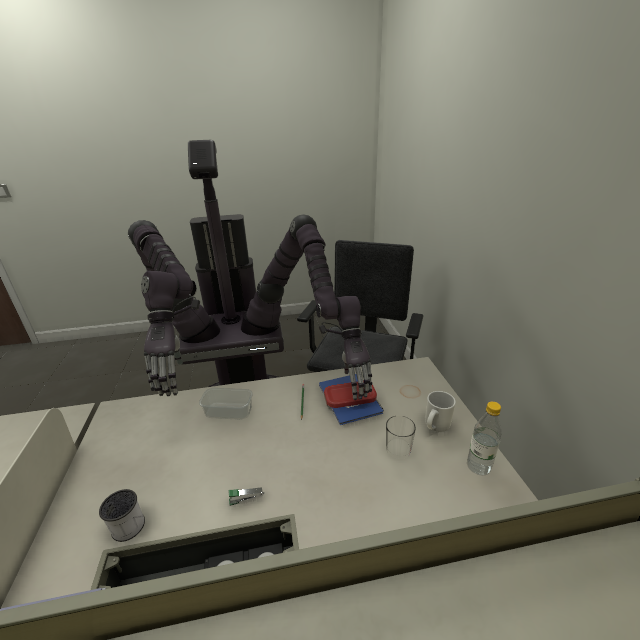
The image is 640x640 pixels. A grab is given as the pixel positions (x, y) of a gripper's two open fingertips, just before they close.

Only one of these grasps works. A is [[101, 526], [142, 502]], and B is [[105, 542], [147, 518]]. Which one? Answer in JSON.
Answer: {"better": "A", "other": "slips"}

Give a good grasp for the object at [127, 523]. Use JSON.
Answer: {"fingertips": [[100, 525], [141, 500]]}

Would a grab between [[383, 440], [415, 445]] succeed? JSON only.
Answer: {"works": true}

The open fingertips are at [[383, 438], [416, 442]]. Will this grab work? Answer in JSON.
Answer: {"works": true}

